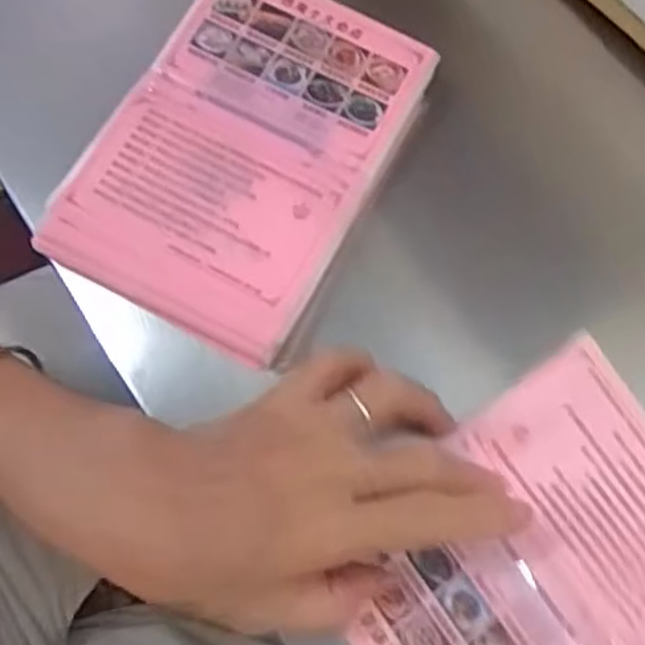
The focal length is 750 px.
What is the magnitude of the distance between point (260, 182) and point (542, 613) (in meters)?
0.228

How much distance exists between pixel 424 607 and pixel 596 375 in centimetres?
12.7

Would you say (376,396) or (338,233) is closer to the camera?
(376,396)

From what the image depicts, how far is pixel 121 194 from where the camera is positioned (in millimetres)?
355

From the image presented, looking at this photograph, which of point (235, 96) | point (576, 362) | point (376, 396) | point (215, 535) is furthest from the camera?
point (235, 96)

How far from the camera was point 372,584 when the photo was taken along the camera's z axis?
0.301m

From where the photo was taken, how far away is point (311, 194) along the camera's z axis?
0.355m

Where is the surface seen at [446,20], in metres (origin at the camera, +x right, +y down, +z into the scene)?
(0.099, -0.242, 0.590)

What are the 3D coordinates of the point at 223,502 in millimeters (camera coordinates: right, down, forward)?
(-35, 63, 272)

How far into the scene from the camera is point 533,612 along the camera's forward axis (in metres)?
0.316

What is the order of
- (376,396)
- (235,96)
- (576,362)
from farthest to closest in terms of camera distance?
(235,96)
(576,362)
(376,396)

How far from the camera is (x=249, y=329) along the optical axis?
336mm

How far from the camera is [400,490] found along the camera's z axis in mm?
284

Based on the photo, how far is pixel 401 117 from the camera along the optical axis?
0.368 metres

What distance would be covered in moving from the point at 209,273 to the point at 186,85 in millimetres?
102

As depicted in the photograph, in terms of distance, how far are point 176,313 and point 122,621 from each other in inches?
11.09

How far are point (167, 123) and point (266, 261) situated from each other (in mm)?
86

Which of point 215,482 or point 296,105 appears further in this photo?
point 296,105

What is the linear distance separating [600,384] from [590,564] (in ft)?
0.257

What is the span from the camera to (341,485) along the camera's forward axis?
11.01 inches

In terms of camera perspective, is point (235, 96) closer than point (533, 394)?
No

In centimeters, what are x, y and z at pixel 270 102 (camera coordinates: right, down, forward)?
(-2.6, -10.9, 37.3)

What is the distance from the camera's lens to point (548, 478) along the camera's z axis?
32.9 centimetres
